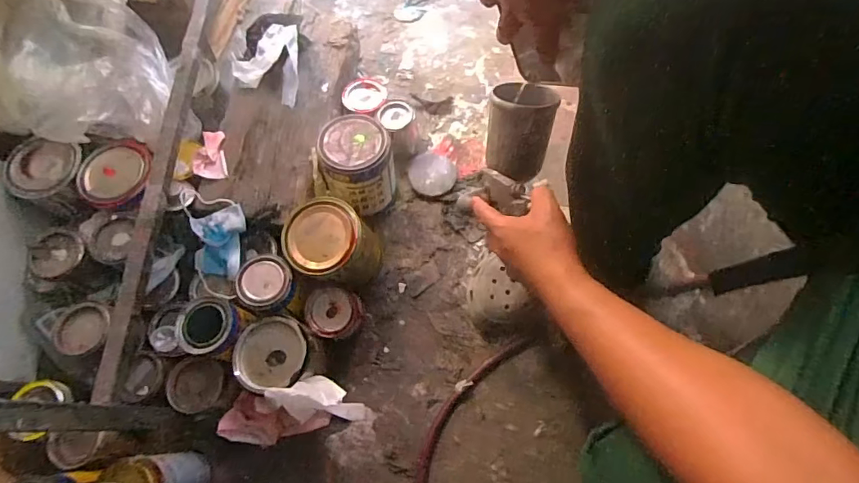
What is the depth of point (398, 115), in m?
0.729
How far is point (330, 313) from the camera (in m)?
0.622
